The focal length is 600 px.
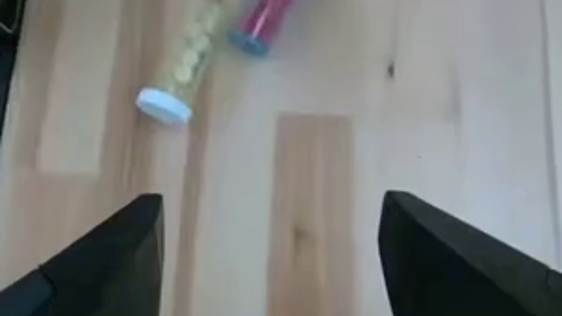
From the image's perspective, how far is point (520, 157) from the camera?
30.0 cm

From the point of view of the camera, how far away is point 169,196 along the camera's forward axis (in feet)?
0.968

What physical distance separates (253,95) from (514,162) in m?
0.129

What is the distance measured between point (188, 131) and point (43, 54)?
0.298 ft

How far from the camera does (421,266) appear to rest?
3.57 inches

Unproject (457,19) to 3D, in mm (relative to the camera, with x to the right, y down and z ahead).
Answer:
(89, -71, 316)

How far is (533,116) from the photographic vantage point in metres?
0.305

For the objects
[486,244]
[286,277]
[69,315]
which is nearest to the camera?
[69,315]

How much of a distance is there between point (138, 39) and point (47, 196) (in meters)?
0.093

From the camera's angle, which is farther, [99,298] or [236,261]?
[236,261]

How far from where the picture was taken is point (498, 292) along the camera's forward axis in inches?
2.87

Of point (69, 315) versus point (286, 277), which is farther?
point (286, 277)

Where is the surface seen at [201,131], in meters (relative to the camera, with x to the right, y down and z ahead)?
(-0.041, -0.014, 0.302)

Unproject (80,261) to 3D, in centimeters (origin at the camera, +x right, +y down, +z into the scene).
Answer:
(-2.6, 1.3, 7.6)

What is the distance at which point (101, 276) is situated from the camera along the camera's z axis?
0.072m

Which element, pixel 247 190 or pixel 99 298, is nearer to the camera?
pixel 99 298

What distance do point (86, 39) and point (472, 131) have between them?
0.664ft

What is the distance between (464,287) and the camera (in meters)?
0.079

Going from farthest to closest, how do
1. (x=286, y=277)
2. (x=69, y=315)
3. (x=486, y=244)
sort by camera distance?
(x=286, y=277)
(x=486, y=244)
(x=69, y=315)

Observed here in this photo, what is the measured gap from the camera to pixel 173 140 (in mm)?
301

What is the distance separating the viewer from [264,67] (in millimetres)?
309

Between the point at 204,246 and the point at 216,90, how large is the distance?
79mm
